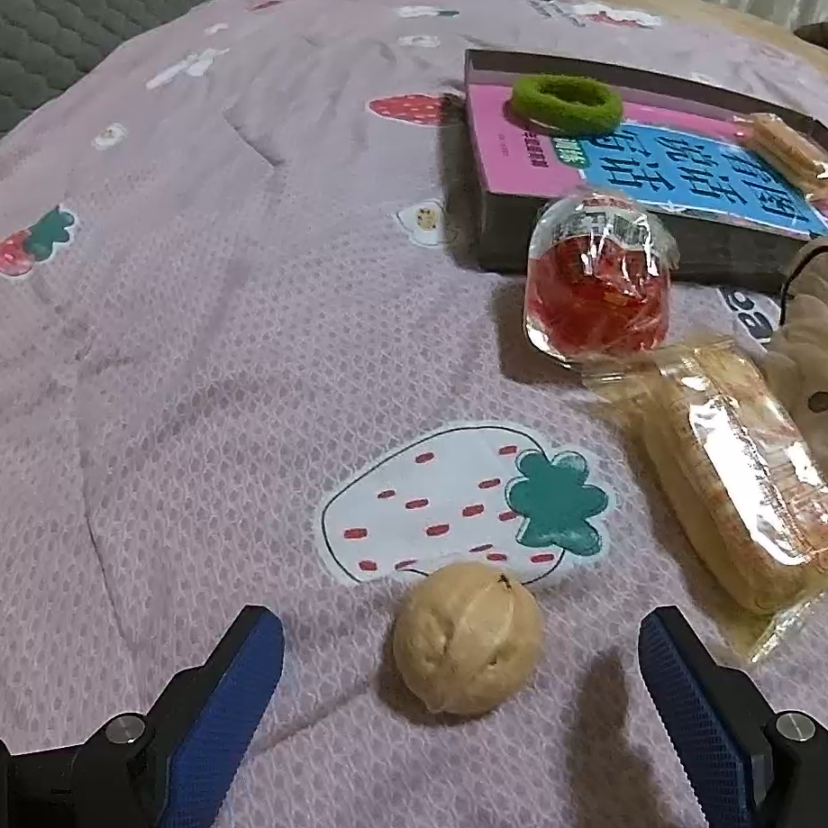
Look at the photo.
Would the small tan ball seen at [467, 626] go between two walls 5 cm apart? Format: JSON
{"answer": true}

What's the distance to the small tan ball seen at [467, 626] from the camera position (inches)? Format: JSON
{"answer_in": 4.4}

